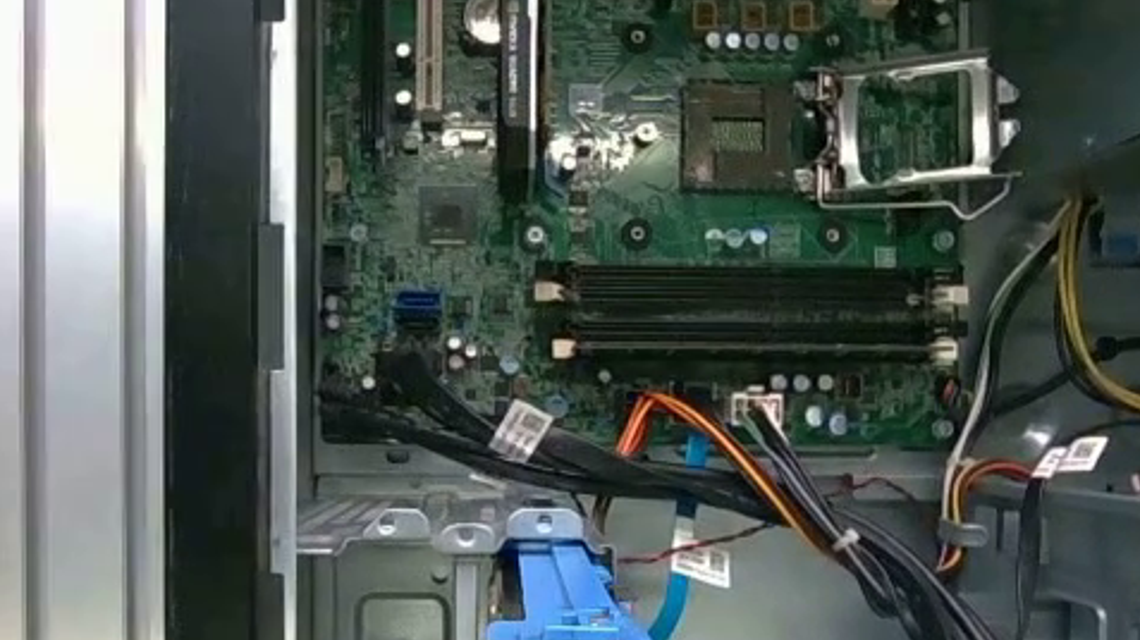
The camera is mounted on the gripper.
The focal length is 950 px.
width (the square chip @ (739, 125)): 0.04 meters
